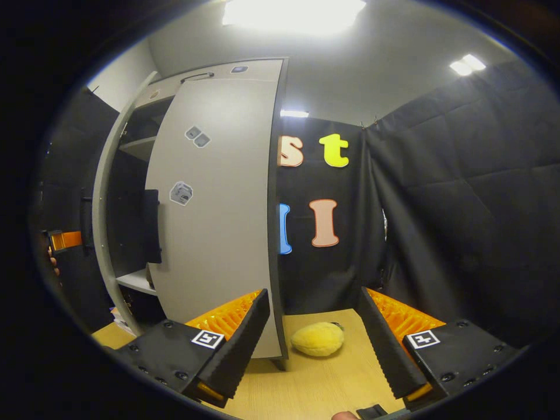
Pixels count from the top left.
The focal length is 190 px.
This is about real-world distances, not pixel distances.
the spot at (259, 225) to the spot at (349, 158) straight line:
96.8 cm.
which nearer the spot at (420, 171) or the spot at (349, 158):
The spot at (420, 171).
camera range to the spot at (412, 153):
70.5 cm.
the spot at (375, 237) → the spot at (286, 197) length:
56.6 cm.
point-to-point distance the spot at (412, 153)–the spot at (420, 171):
12.9 cm.
depth of the spot at (247, 329):
9.1 cm.
